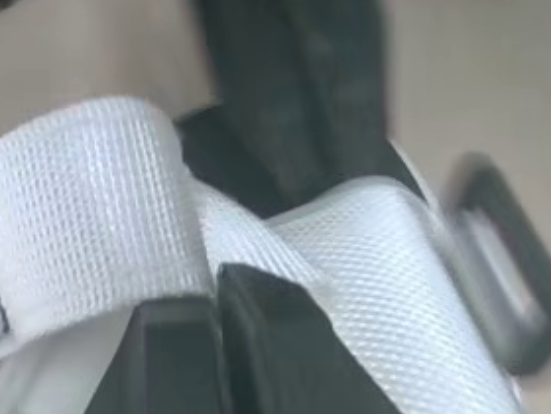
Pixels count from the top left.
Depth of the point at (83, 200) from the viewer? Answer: 9.8 centimeters
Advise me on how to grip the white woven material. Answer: Pinch a raised fold of it gently between the fingertips, taking care not to snag the weave.
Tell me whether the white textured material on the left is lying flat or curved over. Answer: It is curved over in a rounded fold.
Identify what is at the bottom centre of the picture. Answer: The dark gripper's fingertips
